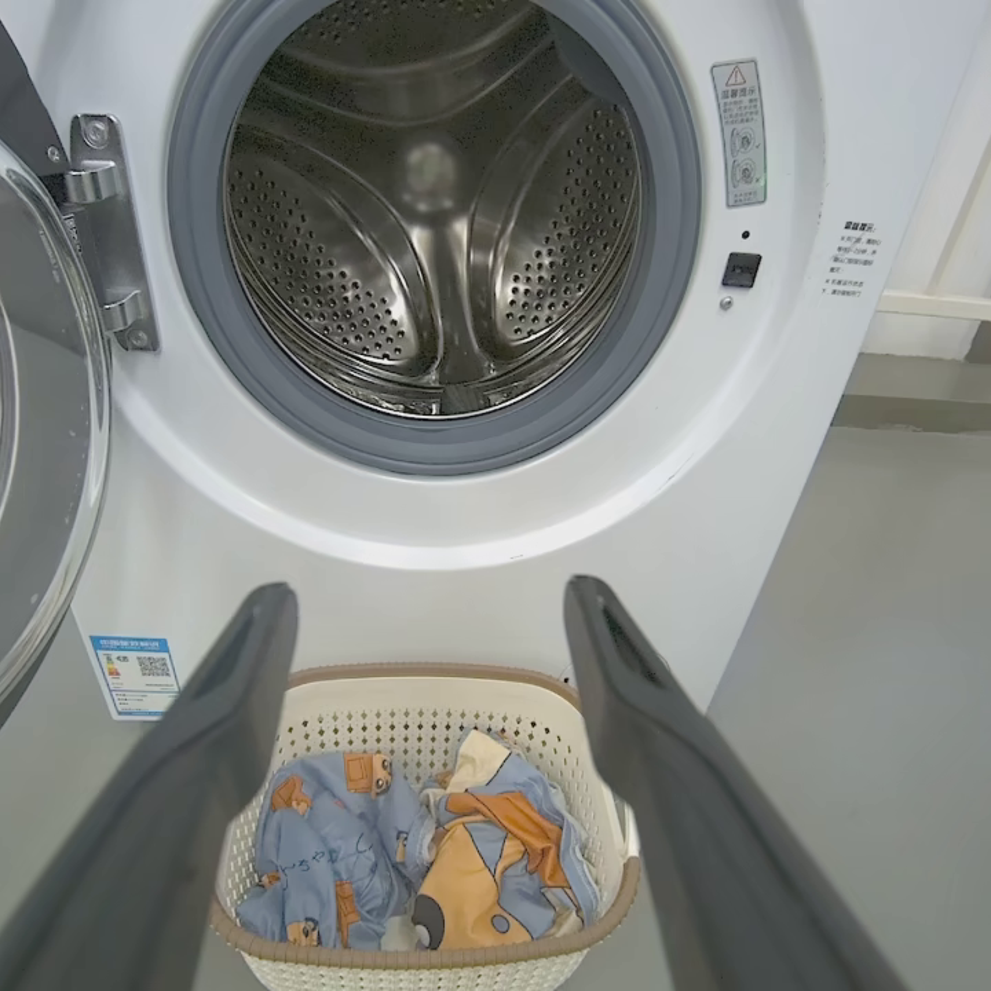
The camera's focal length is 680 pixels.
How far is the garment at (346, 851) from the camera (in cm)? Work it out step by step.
Real size ~ 12.5 cm
Opposite edges: (257, 830), (426, 870)
Size in pixels = sqrt((426 - 257)**2 + (870 - 830)**2) = 174 px
Depth = focal length * real size / size in pixels = 680 * 12.5 / 174 = 48.9 cm
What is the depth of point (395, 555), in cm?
52.2
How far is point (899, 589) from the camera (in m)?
0.873
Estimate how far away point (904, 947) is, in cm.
49.4
